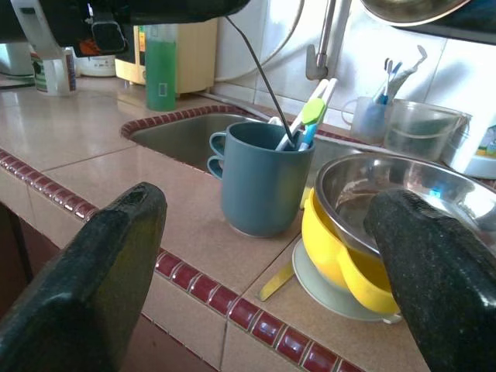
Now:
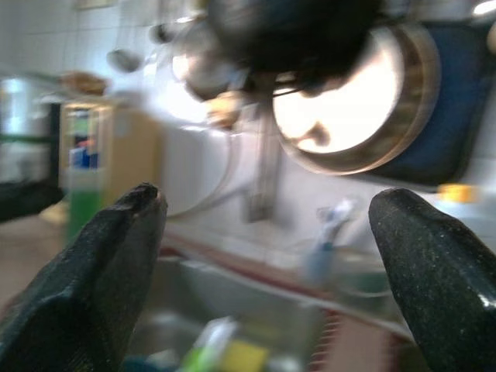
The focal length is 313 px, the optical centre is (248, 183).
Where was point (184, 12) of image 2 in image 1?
out of view
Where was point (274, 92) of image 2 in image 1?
out of view
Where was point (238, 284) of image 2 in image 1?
hidden
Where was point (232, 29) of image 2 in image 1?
out of view
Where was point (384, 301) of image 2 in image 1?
[434, 144]
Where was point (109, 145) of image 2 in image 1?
out of view
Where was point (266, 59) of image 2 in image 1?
out of view
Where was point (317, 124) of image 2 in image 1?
out of view
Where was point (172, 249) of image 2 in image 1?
[236, 106]
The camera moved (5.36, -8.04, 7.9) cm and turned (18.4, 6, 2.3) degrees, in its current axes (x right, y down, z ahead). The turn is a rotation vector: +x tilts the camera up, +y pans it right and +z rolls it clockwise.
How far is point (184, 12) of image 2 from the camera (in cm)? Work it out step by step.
In image 1: out of view, so can't triangulate
Estimated depth: about 69.6 cm
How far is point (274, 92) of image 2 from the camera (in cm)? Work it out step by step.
In image 1: out of view, so can't triangulate
Estimated depth: about 57.3 cm
